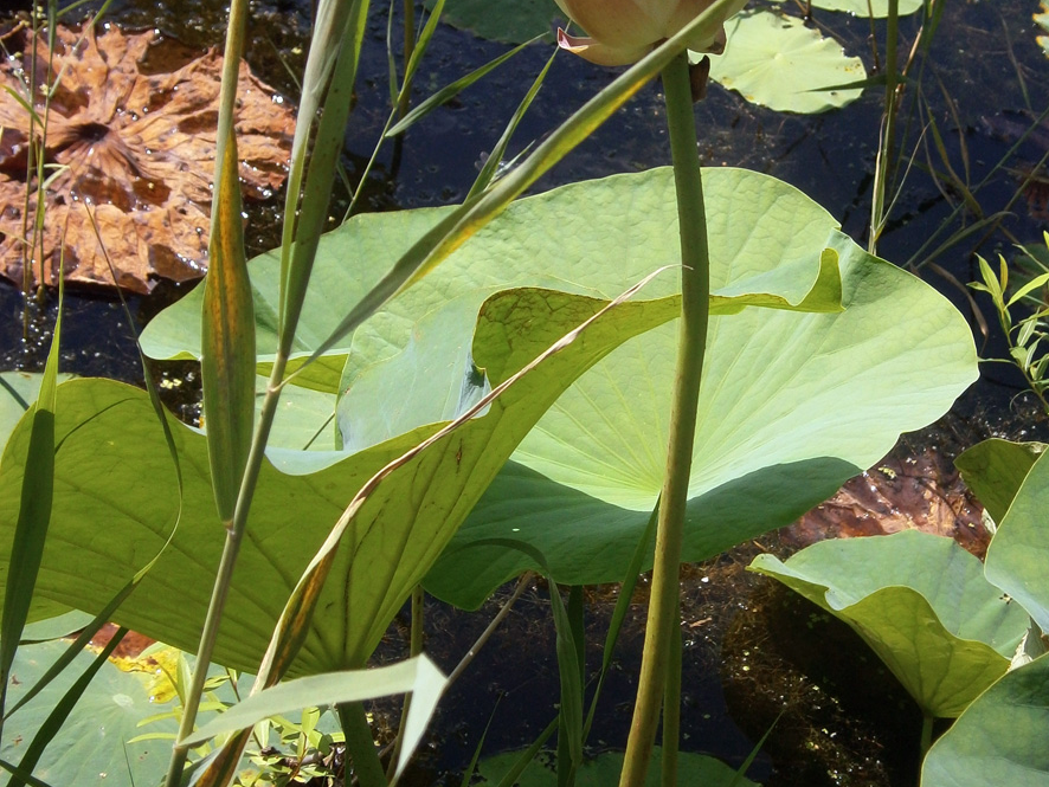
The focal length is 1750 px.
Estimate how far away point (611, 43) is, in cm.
55.9
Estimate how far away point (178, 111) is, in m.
1.21
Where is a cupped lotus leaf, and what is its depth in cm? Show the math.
Position in the image: (298, 494)
Opposite edges: (0, 580), (829, 275)
Size in the image = sqrt((829 - 0)^2 + (580 - 275)^2) = 883 px
True size ≈ 28.9 cm
Depth = focal length * true size / size in the image = 1750 * 28.9 / 883 = 57.3 cm
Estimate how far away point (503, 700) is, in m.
0.92
